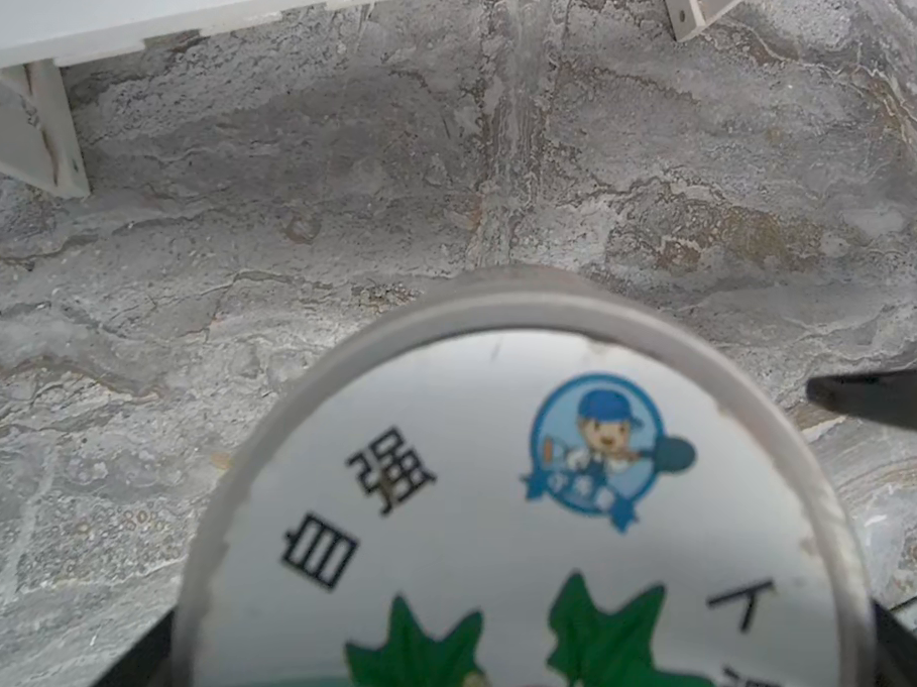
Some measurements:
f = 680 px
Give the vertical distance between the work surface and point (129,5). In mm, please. 142
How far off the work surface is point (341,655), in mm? 219
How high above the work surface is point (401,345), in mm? 223
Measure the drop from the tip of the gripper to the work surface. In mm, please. 208
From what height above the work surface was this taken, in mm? 304
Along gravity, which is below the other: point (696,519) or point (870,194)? point (870,194)
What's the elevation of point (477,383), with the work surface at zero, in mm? 224
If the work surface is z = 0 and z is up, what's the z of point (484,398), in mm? 224
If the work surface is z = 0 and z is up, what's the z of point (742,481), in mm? 231
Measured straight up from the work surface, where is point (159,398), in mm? 0
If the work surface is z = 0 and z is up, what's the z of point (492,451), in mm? 225
